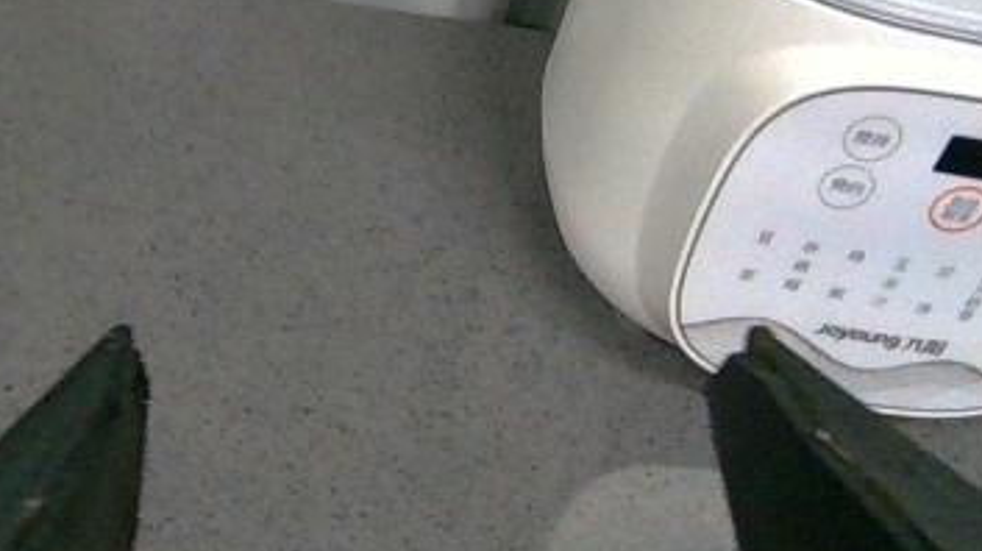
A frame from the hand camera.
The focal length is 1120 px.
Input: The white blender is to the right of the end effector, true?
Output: Yes.
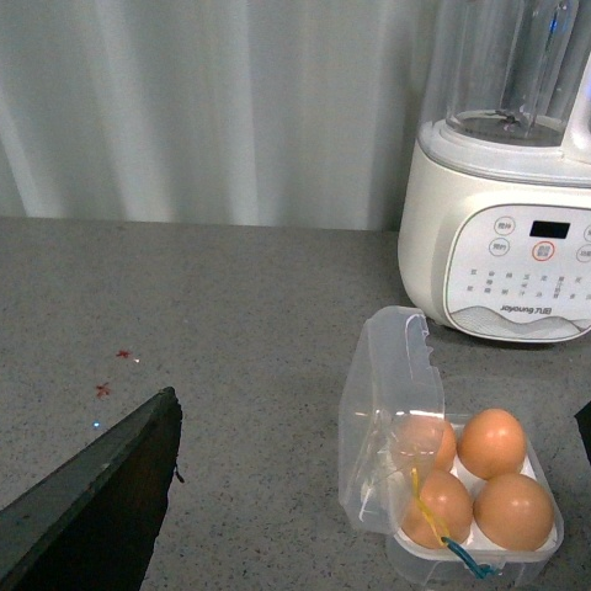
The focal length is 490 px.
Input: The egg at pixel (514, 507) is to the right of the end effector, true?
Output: Yes.
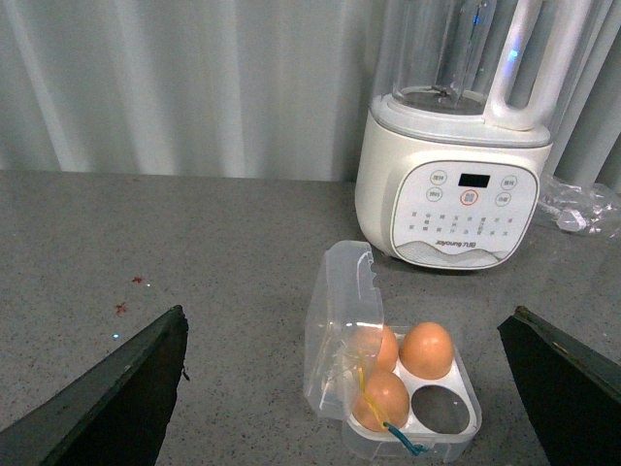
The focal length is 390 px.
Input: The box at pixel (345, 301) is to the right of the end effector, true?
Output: Yes.
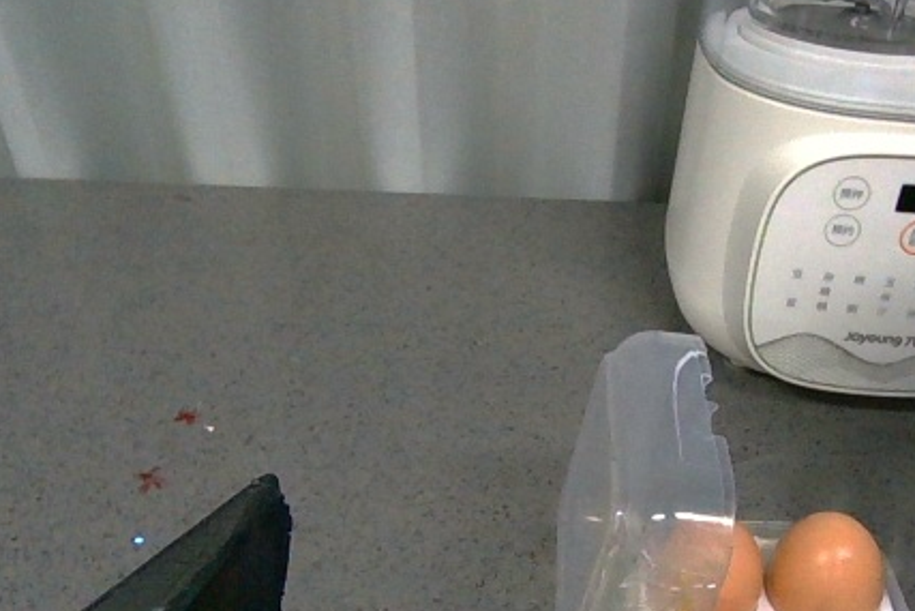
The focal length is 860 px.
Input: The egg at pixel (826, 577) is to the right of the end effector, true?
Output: Yes.
